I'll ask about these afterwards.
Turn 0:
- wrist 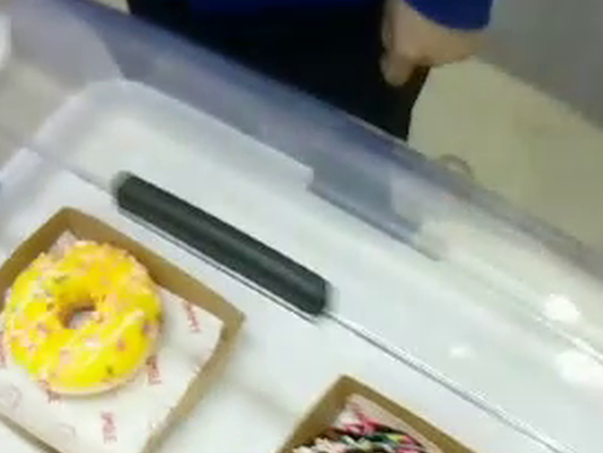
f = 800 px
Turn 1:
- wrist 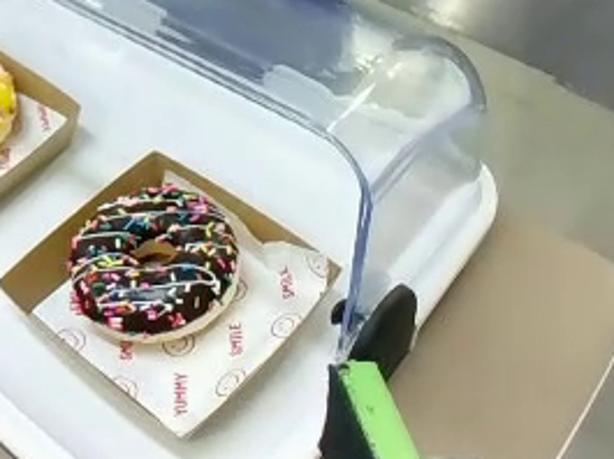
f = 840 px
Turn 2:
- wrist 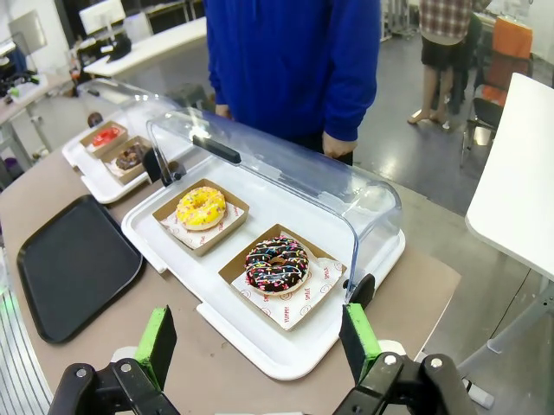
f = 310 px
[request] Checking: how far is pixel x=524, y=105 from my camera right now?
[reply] 81 cm.
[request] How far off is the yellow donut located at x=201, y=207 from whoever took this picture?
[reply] 55 cm.
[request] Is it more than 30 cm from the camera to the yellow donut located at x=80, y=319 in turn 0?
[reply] Yep.
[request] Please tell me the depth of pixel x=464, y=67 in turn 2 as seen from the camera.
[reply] 203 cm.
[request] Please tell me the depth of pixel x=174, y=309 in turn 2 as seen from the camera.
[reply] 45 cm.
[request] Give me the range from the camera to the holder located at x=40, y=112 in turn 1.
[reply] 54 cm.
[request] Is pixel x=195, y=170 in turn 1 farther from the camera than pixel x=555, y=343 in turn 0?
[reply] Yep.
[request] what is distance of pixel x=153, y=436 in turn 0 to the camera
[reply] 43 cm.
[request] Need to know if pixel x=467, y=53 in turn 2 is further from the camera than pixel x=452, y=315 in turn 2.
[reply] Yep.
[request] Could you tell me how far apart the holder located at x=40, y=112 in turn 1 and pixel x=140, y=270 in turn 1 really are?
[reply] 17 cm.
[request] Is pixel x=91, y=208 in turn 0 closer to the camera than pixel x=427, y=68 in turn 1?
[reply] Nope.
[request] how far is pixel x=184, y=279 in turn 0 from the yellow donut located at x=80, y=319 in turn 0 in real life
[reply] 7 cm.
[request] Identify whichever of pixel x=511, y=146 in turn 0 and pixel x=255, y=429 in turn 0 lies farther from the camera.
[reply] Pixel x=511, y=146 in turn 0.
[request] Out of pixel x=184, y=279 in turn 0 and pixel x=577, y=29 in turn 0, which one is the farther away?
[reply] Pixel x=577, y=29 in turn 0.
